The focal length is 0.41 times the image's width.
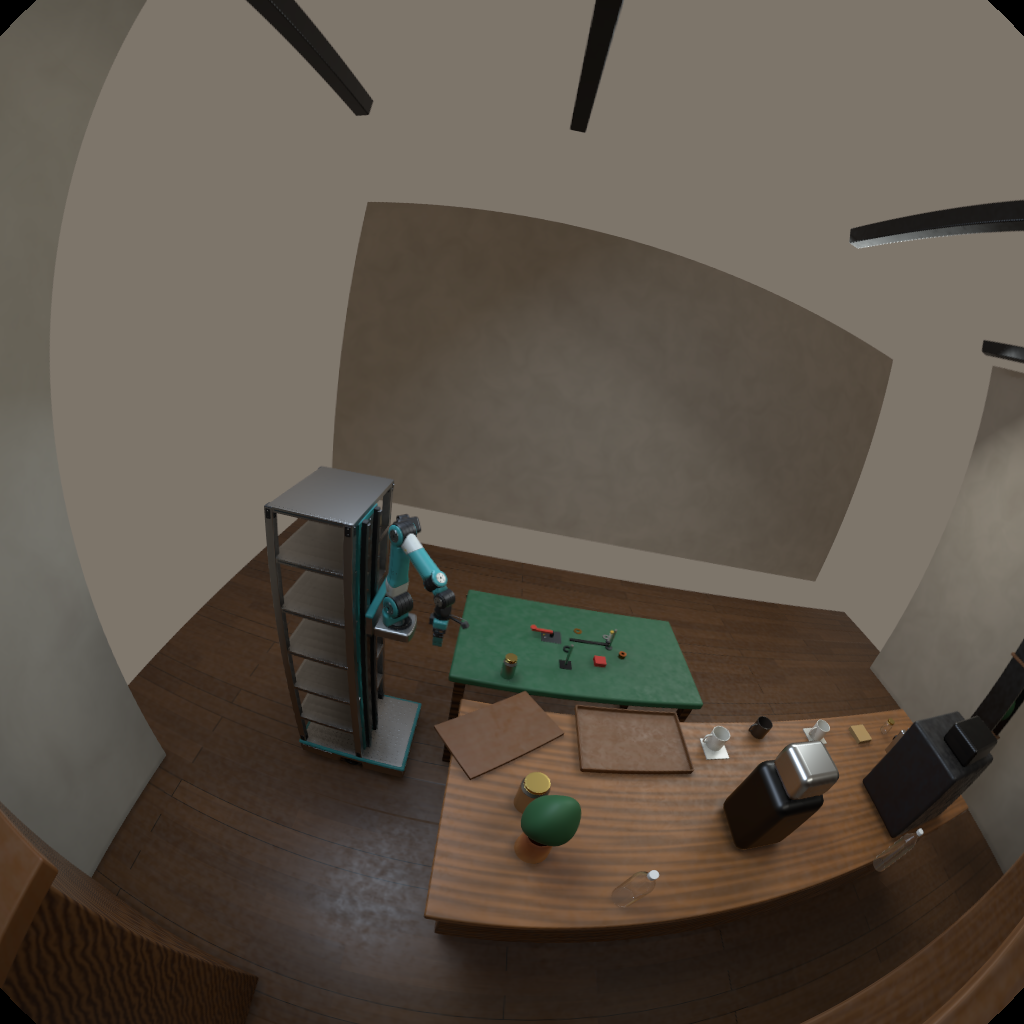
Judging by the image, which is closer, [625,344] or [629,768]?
[629,768]

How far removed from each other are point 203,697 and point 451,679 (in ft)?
6.176

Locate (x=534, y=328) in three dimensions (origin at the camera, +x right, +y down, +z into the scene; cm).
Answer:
(27.0, -220.3, 473.1)

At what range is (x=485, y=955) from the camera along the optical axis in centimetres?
119.2

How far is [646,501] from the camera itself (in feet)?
18.120

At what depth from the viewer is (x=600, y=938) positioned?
3.989 feet

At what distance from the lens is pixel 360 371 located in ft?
16.363

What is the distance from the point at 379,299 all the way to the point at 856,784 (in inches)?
249.06

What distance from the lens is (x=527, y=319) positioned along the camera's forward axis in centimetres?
469.2

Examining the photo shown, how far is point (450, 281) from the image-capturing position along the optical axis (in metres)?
4.533

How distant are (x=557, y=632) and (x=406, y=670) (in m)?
1.297

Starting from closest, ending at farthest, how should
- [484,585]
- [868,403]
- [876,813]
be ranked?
[876,813], [484,585], [868,403]

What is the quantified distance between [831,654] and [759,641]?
1.181 metres

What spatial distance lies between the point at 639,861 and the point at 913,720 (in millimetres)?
4501

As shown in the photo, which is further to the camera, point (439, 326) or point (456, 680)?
point (439, 326)

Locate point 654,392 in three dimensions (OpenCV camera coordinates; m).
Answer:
(1.795, -1.505, 4.958)

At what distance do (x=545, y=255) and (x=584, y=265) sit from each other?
0.481 meters

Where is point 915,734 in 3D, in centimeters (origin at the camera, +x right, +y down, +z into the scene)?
(200.5, 110.5, 118.4)

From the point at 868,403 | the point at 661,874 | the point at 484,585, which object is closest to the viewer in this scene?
the point at 661,874

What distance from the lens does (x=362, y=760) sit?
2.035 metres

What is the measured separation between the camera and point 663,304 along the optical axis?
452.1cm

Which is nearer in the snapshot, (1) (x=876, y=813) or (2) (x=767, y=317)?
(1) (x=876, y=813)

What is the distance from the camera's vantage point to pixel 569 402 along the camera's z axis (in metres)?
5.065
